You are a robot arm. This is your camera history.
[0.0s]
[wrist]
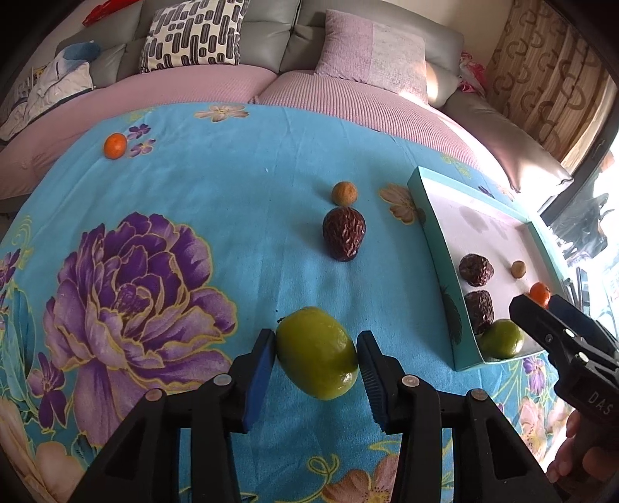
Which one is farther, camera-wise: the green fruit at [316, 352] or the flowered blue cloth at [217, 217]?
the flowered blue cloth
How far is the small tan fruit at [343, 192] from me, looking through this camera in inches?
approx. 8.5 in
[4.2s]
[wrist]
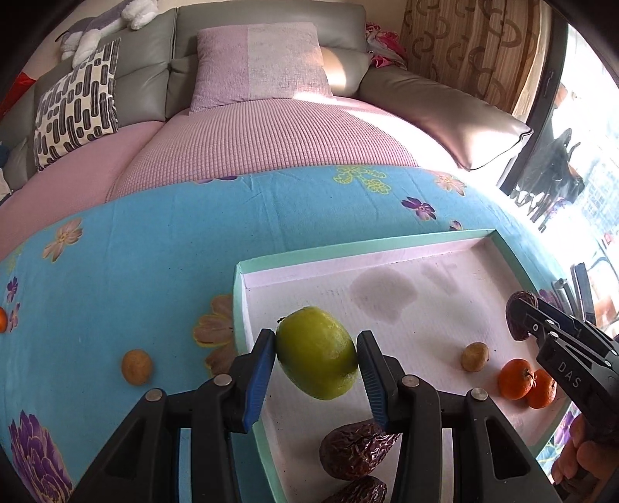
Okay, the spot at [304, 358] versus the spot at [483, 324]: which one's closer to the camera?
the spot at [304, 358]
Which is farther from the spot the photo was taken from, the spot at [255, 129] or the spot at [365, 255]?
the spot at [255, 129]
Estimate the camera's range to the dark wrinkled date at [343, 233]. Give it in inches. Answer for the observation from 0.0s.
approx. 6.9 in
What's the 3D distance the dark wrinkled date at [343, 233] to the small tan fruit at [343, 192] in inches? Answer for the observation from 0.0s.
approx. 2.4 in
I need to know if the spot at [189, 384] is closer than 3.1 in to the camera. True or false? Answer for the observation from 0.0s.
false
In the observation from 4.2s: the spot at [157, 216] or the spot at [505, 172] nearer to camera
the spot at [157, 216]
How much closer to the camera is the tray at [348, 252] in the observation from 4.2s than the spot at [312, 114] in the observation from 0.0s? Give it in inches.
5.9 in
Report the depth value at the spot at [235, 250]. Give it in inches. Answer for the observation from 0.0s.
approx. 6.8 in
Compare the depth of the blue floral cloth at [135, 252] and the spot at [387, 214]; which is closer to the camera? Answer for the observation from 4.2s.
the blue floral cloth at [135, 252]
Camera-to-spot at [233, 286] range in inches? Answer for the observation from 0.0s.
approx. 6.2 in
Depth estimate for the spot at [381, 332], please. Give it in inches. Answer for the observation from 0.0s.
approx. 6.4 in
